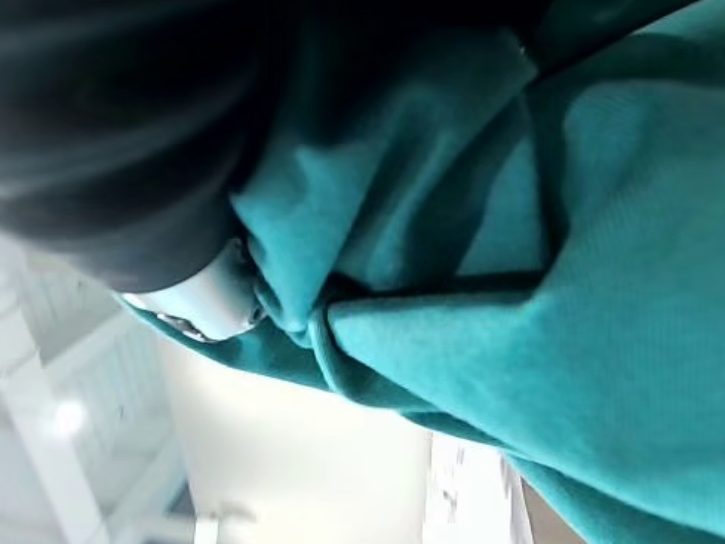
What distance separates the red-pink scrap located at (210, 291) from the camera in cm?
Not in this picture.

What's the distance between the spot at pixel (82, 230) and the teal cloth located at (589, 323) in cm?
~8.1cm.

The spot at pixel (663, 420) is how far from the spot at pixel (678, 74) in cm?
~6.0cm.

